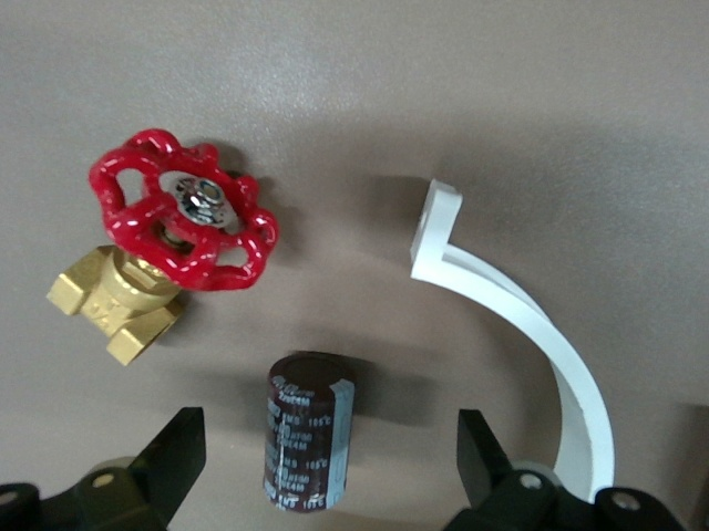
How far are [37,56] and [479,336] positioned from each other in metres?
0.173

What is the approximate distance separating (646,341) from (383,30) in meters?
0.135

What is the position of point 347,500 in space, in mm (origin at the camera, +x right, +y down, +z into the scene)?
(-4, 96, 177)

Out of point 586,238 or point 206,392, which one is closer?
point 586,238

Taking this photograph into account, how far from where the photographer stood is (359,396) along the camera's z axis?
16.3 centimetres

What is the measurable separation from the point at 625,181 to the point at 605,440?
0.267 ft

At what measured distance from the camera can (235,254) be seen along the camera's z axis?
0.394ft

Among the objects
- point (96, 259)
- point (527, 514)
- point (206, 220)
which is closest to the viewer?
point (527, 514)

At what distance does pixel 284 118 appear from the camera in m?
0.136

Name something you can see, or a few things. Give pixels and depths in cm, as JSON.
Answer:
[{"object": "white curved bracket", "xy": [521, 321], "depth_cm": 12.3}, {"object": "dark electrolytic capacitor", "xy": [309, 431], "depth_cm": 13.5}, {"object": "red-handled brass valve", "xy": [183, 216], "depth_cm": 10.6}]

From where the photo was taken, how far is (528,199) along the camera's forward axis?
5.43 inches

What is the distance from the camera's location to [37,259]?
156 millimetres

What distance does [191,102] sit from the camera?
13.7 centimetres

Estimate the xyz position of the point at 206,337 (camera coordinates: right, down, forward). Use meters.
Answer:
(-0.057, 0.025, 0.160)

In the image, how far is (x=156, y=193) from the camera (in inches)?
4.09

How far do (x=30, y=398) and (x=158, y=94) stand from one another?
0.135 meters

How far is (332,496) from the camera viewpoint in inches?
5.74

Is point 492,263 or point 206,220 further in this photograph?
point 492,263
